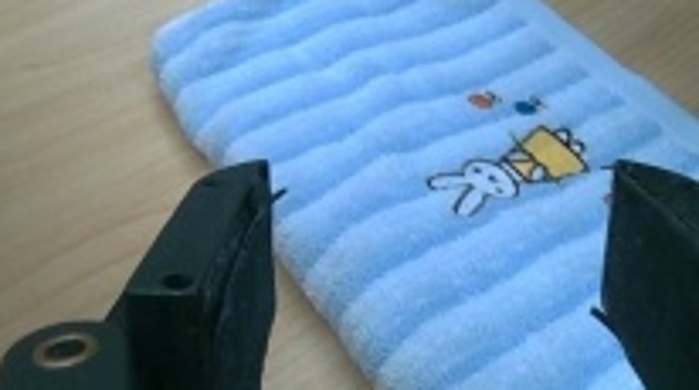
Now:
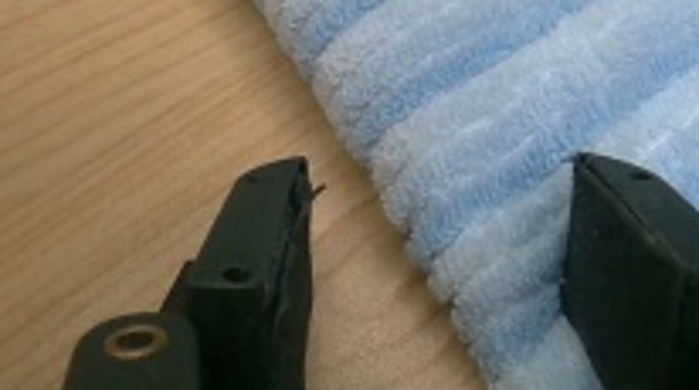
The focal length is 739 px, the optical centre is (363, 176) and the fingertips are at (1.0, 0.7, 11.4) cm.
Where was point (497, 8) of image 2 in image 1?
[485, 330]
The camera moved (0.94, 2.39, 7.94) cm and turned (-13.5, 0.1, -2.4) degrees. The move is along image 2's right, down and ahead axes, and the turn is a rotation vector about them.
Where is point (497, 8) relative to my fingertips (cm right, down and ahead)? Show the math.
In image 1: (485, 330)
Lens distortion: small
Without the rotation = (485, 330) rotated by (13.5, -0.1, 2.4) degrees = (478, 159)
Parallax in y = 159 - 8 = 151 px
Pixels from centre = 159 - 176 = -17 px
Depth = (focal length · move down - pixels from centre · move ahead) / parallax = (739 · 2.39 - (-17) · 7.94) / 151 = (1766.21 - (-134.98)) / 151 = 1901.19 / 151 = 12.6 cm
Right of the camera = (x - centre x) · depth / focal length = (497 - 363) · 12.6 / 739 = 2.3 cm
Down from the camera = (y - centre y) · depth / focal length = (8 - 176) · 12.6 / 739 = -2.9 cm
Offset = (right, down, depth) - fingertips = (2.3, -2.9, 12.6) - (1.0, 0.7, 11.4) = (1.3, -3.6, 1.2) cm
Would closing now pinch that exact spot? no
